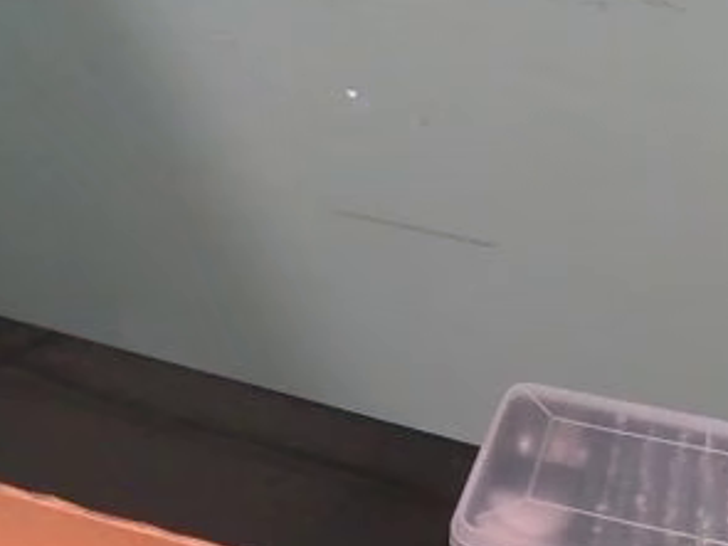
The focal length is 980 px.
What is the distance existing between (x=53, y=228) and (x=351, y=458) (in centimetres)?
51.6

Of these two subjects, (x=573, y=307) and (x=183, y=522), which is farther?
(x=573, y=307)

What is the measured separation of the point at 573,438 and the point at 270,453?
0.131 meters

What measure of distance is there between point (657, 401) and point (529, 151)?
20.2 centimetres

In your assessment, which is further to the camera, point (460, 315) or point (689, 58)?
point (460, 315)

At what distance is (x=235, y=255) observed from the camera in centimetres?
77.1

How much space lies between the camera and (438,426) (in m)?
0.766

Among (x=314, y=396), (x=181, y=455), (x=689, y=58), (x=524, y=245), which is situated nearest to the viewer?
(x=181, y=455)

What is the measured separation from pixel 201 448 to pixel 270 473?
3.3 centimetres

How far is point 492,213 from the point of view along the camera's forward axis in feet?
2.162

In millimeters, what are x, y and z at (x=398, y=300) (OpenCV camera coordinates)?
(27, 21, 726)

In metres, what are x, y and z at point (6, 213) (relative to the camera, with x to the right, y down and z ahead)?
(-0.295, -0.048, 0.855)

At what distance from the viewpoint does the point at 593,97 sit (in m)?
0.594

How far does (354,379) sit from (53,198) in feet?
0.934

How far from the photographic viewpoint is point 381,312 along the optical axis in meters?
0.738

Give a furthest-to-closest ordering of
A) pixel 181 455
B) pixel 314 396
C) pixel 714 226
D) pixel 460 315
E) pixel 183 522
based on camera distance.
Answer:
1. pixel 314 396
2. pixel 460 315
3. pixel 714 226
4. pixel 181 455
5. pixel 183 522

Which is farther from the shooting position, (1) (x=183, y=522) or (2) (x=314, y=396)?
(2) (x=314, y=396)

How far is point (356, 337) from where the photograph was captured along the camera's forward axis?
760mm

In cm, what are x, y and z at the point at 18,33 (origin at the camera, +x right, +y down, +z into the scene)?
(-25.2, -17.5, 76.0)

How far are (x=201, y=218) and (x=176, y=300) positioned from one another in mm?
88

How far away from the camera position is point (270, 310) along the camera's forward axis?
0.783m

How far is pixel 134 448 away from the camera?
407 millimetres

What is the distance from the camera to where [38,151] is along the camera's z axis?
80.8cm
